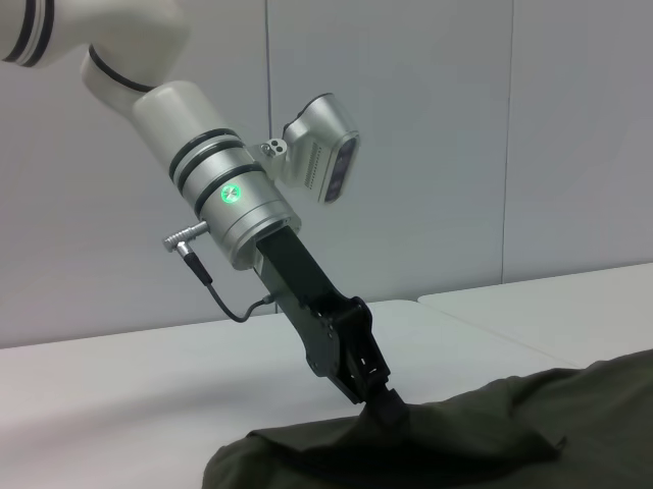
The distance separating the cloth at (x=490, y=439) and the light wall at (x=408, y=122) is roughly 21.8 inches.
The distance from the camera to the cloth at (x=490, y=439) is 18.0 inches.
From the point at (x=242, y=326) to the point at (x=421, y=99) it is 16.5 inches.
